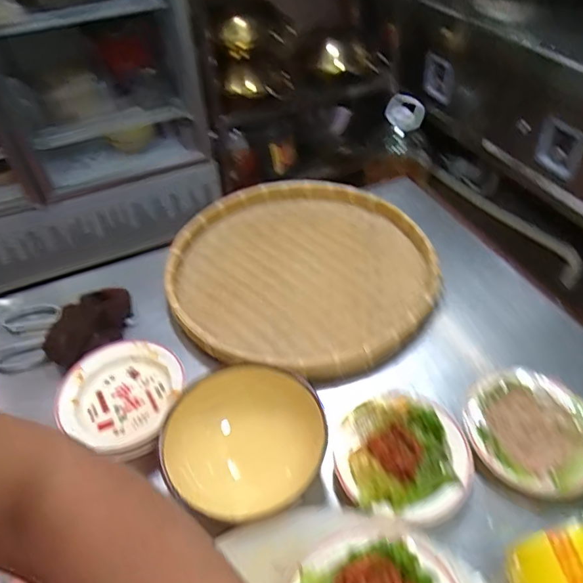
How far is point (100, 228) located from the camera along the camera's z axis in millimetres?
1575

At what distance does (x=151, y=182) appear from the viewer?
1.551 m

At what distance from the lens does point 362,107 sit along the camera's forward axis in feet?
6.043

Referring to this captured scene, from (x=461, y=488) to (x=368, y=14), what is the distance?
1618 millimetres

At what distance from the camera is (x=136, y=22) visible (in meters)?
1.171

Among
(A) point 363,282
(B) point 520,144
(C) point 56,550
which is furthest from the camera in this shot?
(B) point 520,144

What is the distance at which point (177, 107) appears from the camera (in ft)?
4.943

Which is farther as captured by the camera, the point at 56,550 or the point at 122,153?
the point at 122,153

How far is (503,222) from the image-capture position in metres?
1.733

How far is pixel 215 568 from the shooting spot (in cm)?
30.2

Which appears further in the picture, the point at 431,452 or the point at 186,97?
the point at 186,97

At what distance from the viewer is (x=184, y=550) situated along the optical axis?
29.9cm

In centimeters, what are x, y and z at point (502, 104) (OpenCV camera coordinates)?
(72.1, -63.9, 164.4)

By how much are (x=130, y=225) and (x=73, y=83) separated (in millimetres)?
449

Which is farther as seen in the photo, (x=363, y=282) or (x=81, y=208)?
(x=81, y=208)

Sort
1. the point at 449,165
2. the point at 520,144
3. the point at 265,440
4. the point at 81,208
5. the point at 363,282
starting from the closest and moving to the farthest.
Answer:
1. the point at 265,440
2. the point at 363,282
3. the point at 81,208
4. the point at 520,144
5. the point at 449,165

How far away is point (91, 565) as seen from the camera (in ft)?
0.936

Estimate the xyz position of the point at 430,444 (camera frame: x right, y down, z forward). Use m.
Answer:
(0.163, 0.180, 0.578)

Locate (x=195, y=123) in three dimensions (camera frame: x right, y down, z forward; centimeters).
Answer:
(-32.2, -56.7, 164.6)

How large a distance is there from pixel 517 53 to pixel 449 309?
1.157 metres

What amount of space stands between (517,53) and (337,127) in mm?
681

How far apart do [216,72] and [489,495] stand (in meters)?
1.401

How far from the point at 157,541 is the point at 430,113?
1765mm
